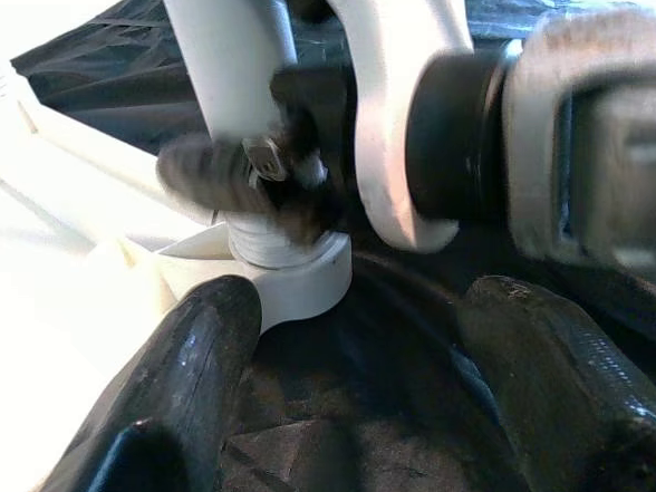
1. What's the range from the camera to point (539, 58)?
83mm
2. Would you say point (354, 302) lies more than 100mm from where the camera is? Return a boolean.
true
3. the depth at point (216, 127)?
155mm
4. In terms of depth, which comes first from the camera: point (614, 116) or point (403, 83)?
point (614, 116)
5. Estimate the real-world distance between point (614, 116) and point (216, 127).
118mm
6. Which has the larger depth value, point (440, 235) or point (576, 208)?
point (440, 235)
